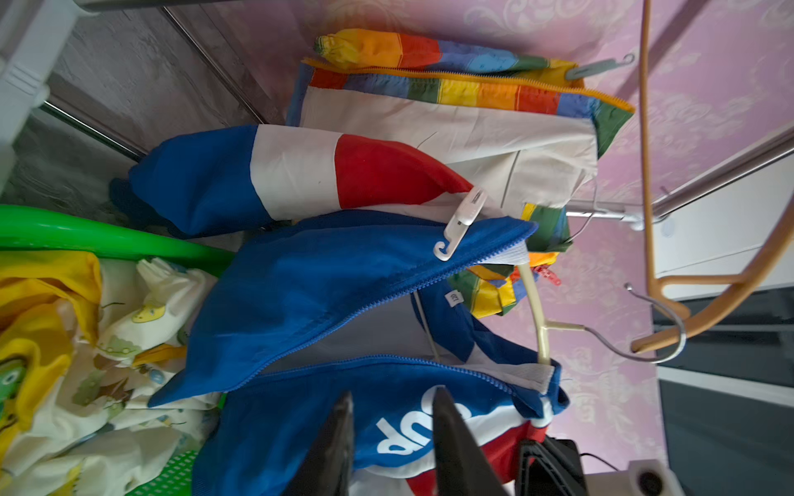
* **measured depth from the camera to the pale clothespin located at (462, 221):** 203 mm.
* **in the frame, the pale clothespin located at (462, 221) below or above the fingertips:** Above.
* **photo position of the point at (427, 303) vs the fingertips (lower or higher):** Higher.
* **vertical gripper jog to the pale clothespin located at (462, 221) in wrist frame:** 10 mm up.
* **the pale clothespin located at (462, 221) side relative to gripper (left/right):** Right.
